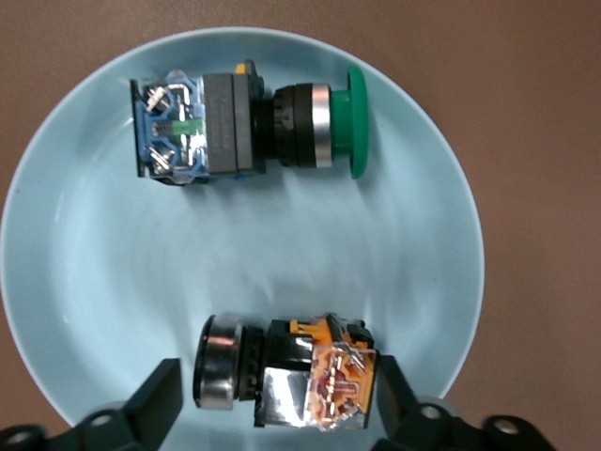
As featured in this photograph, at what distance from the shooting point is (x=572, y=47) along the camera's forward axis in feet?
0.47

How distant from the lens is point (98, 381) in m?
0.16

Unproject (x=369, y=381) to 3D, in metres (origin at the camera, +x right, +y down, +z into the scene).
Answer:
(0.025, 0.057, 0.136)

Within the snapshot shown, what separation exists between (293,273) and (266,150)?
0.182 ft

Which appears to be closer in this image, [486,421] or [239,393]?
[486,421]

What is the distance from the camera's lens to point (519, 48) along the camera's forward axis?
144 mm

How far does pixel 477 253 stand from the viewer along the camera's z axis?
13.7 cm

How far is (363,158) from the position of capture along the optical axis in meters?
0.12

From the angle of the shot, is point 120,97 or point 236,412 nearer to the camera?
point 120,97

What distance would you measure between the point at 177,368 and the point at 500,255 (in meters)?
0.14

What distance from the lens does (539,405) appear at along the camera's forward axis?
16.6 centimetres

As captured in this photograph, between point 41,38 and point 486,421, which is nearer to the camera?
point 486,421

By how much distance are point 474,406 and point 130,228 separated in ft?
0.57

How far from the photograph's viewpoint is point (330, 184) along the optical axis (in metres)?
0.15

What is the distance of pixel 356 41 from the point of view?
14.5 centimetres

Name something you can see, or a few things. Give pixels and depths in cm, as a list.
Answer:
- orange switch (286, 371): 13.4 cm
- blue plate (55, 310): 15.4 cm

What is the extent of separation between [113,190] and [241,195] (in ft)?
0.18

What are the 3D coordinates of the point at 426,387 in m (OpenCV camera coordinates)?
(0.051, 0.066, 0.150)
